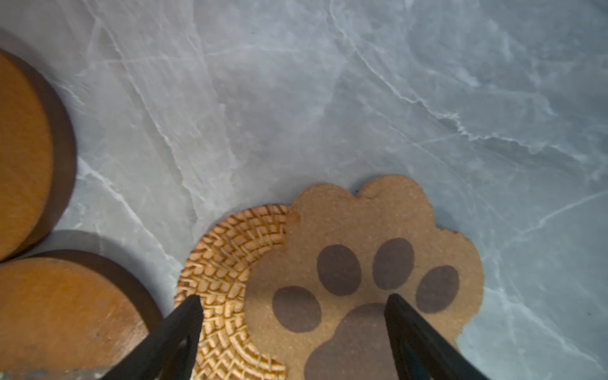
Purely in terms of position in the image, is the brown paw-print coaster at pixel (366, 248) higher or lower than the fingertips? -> Higher
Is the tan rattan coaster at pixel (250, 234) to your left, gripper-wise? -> Yes
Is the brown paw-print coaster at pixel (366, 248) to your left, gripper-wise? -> No
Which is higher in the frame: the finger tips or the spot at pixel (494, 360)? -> The finger tips
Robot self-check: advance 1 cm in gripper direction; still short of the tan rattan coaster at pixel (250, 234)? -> Yes
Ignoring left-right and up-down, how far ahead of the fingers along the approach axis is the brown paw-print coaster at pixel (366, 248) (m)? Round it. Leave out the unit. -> 0.02
